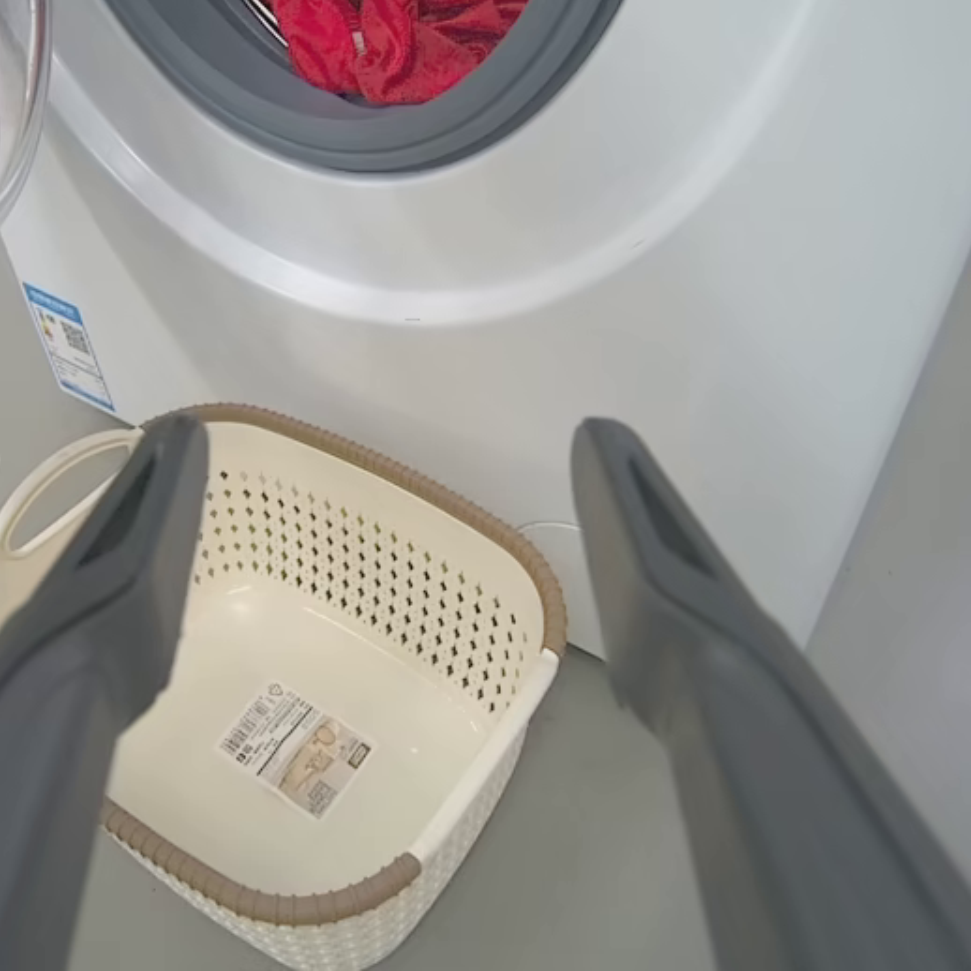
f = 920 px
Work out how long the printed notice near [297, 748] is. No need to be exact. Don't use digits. Eighty-one millimetres
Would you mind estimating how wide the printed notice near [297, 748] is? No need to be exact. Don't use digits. Fifty-three millimetres
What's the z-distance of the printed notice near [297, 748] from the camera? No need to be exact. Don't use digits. Five hundred sixty-four millimetres
